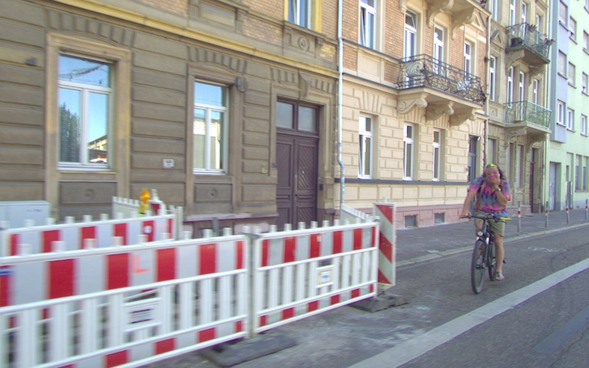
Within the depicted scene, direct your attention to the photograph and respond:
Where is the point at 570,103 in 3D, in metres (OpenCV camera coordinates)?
(16.06, -4.54, 27.42)

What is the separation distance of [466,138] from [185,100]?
41.7 ft

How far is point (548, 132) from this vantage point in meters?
22.5

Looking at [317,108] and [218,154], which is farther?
[317,108]

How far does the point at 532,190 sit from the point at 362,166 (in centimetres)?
1469

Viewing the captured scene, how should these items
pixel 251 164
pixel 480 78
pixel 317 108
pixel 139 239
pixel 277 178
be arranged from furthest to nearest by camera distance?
pixel 480 78 → pixel 317 108 → pixel 277 178 → pixel 251 164 → pixel 139 239

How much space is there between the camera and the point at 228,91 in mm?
9257

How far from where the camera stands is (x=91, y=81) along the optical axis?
757 centimetres

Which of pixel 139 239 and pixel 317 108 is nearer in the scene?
pixel 139 239

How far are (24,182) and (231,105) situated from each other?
4.40 metres

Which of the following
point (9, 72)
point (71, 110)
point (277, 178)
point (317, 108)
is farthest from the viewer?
point (317, 108)

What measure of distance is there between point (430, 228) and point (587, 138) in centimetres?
2378

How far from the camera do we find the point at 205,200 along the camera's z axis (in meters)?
8.64

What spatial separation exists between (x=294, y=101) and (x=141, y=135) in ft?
14.5

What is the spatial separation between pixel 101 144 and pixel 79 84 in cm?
123

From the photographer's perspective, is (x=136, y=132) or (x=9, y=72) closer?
(x=9, y=72)

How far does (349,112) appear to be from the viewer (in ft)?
39.5

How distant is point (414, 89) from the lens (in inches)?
527

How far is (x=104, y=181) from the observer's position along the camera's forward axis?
7074 millimetres

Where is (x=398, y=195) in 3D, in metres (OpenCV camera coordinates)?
(3.21, 0.34, 13.97)

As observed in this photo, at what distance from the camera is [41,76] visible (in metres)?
6.26

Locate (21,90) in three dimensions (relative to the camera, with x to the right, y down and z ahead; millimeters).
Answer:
(-4084, -1361, 6054)

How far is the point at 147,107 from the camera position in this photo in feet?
24.9
